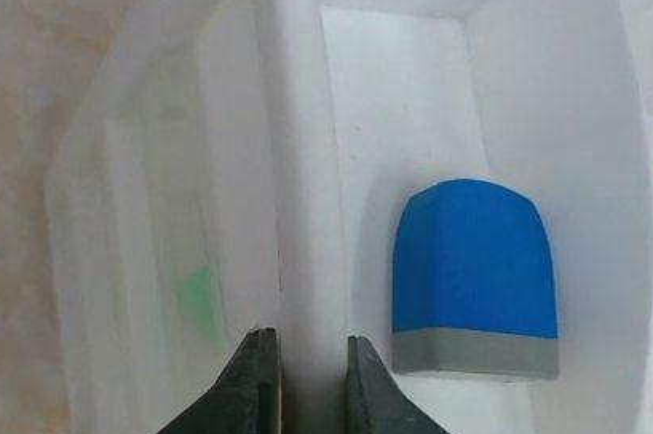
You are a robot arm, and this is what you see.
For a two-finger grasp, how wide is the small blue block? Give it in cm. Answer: about 4.2 cm
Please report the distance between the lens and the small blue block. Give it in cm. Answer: about 17.0 cm
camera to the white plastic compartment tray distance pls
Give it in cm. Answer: about 17.1 cm
